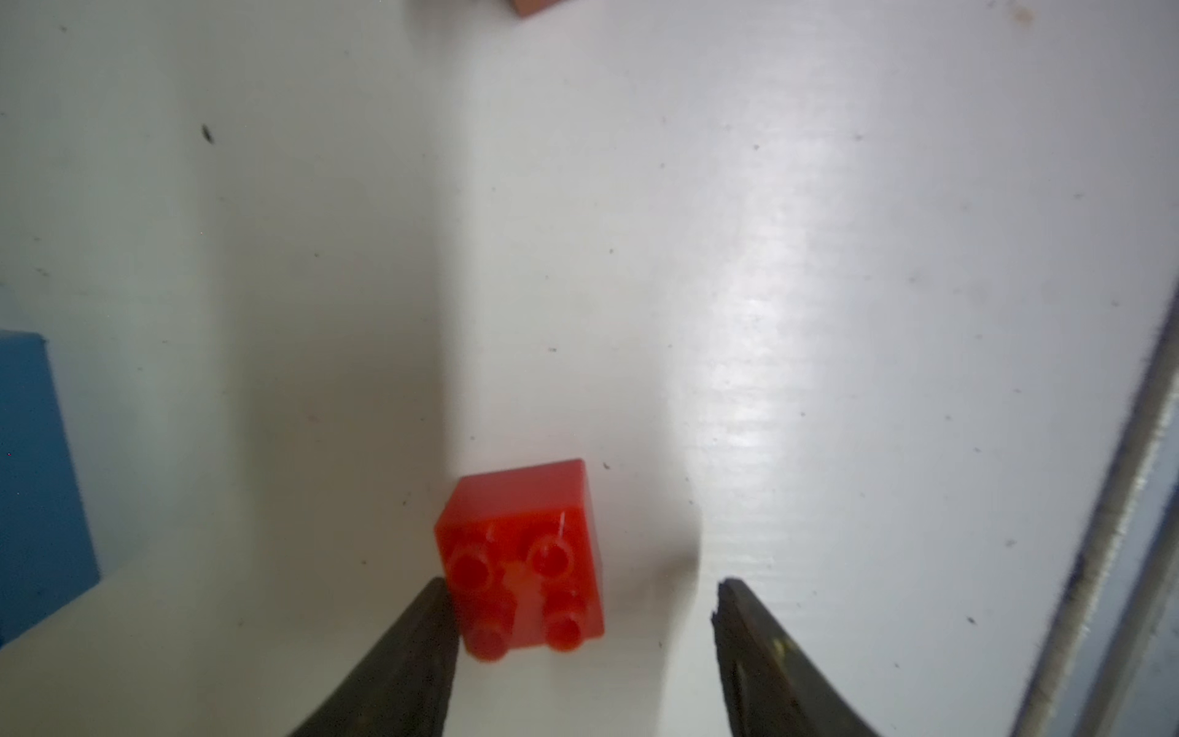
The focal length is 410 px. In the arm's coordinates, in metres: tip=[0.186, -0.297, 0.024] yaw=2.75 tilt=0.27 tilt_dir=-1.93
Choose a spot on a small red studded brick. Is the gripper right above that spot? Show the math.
Small red studded brick: at (520, 560)
Going straight down, the gripper lands at: (588, 599)
Error right in the picture: about -0.014 m
Error up in the picture: about 0.016 m
Picture right, in the arm's axes = (cos(yaw), sin(yaw)) = (cos(2.75), sin(2.75)) = (-0.924, 0.382)
Picture up, in the arm's axes = (-sin(yaw), cos(yaw)) = (-0.382, -0.924)
Move = error right * picture right + error up * picture up = -0.014 * (-0.924, 0.382) + 0.016 * (-0.382, -0.924) = (0.007, -0.020) m
Target = tip + move = (0.186, -0.297) + (0.007, -0.020) = (0.193, -0.317) m
Length of the move = sqrt(0.007^2 + (-0.020)^2) = 0.021 m
Lined up (within 0.02 m)? 0.021 >= 0.02, so no
